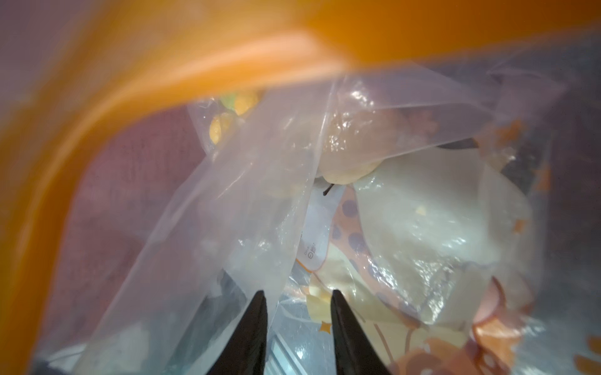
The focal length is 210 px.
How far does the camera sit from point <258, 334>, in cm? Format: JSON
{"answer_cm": 7.9}

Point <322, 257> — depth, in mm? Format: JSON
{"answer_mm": 260}

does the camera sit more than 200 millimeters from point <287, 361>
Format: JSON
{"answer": true}

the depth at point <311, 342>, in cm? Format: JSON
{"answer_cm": 26.9}

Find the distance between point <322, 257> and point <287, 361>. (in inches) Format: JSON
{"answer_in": 6.6}

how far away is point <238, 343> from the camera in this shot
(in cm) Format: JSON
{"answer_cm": 6.6}

